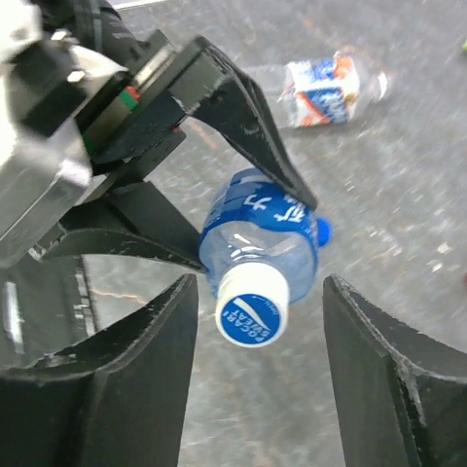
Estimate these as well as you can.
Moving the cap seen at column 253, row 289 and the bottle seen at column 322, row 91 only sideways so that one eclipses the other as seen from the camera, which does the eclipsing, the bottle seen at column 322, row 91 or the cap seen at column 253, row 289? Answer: the cap
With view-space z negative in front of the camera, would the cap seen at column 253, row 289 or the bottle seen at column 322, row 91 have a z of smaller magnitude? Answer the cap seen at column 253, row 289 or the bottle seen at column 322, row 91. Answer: the cap
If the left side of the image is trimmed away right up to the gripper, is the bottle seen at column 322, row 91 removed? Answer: no
